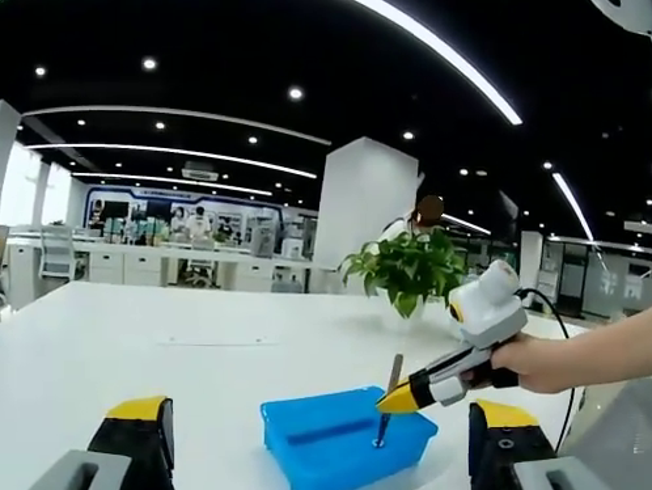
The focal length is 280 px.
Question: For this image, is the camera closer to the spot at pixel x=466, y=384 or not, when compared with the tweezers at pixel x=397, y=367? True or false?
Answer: True

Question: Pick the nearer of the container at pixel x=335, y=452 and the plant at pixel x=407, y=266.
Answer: That would be the container.

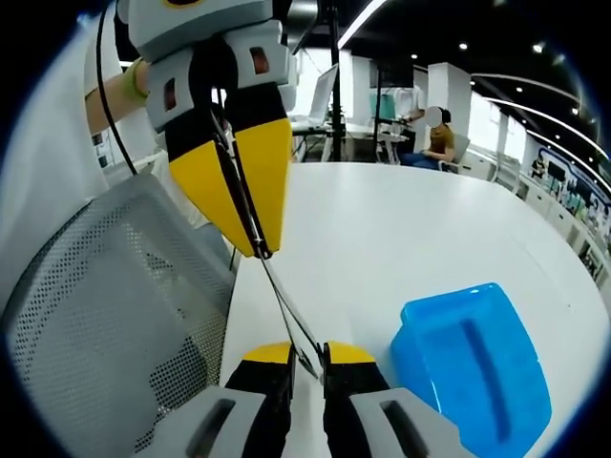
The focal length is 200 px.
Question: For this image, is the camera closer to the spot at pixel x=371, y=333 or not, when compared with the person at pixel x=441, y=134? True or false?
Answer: True

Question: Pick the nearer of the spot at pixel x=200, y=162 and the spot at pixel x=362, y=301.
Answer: That would be the spot at pixel x=200, y=162.

